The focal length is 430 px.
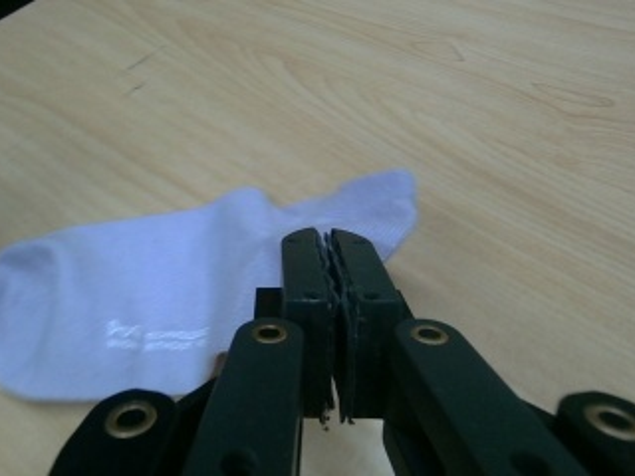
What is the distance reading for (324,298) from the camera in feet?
0.262

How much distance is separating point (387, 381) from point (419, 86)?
181 mm

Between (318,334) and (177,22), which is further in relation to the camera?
(177,22)

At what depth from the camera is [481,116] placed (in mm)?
207

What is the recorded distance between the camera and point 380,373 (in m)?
0.079

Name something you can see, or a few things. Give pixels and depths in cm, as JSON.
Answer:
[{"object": "sock", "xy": [163, 288], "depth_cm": 16.2}]

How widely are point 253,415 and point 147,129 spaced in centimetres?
20.0

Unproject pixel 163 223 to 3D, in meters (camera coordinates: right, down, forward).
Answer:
(-0.066, -0.006, 0.180)

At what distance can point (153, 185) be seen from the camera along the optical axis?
0.647 ft

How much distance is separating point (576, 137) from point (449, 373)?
174 mm

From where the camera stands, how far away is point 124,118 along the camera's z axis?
22.6 cm

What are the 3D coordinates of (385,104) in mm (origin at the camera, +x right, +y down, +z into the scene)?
(33, -66, 217)

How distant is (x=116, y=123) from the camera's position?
8.82 inches

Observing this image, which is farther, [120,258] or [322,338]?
[120,258]

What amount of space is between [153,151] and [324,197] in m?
0.092

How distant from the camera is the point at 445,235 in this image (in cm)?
17.2

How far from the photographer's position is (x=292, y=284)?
84 millimetres
